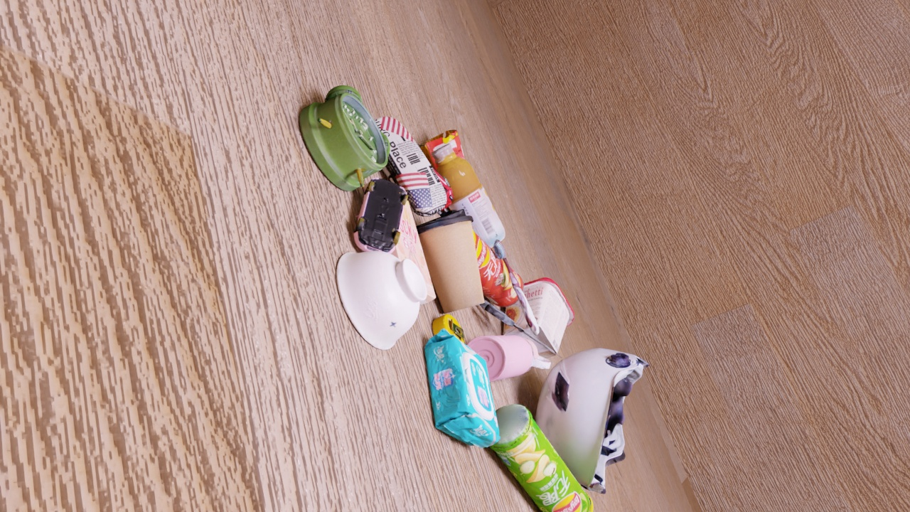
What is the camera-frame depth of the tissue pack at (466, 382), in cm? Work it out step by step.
Opposite edges: (447, 331), (466, 444)
Actual size across the view ~ 14.2 cm
Apparent size = sqrt((466 - 447)**2 + (444 - 331)**2) = 115 px
Focal length ~ 650 px
Distance from the camera = focal length * actual size / apparent size = 650 * 14.2 / 115 = 80.3 cm
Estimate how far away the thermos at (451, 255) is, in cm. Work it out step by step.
Opposite edges: (442, 214), (465, 308)
Actual size across the view ~ 13.8 cm
Apparent size = sqrt((465 - 442)**2 + (308 - 214)**2) = 97 px
Distance from the camera = focal length * actual size / apparent size = 650 * 13.8 / 97 = 92.5 cm
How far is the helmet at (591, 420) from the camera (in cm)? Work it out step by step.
Opposite edges: (616, 350), (582, 486)
Actual size across the view ~ 23.0 cm
Apparent size = sqrt((616 - 582)**2 + (486 - 350)**2) = 140 px
Distance from the camera = focal length * actual size / apparent size = 650 * 23.0 / 140 = 106.8 cm
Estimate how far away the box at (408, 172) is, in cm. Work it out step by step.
Opposite edges: (378, 118), (440, 212)
Actual size across the view ~ 16.4 cm
Apparent size = sqrt((440 - 378)**2 + (212 - 118)**2) = 113 px
Distance from the camera = focal length * actual size / apparent size = 650 * 16.4 / 113 = 94.3 cm
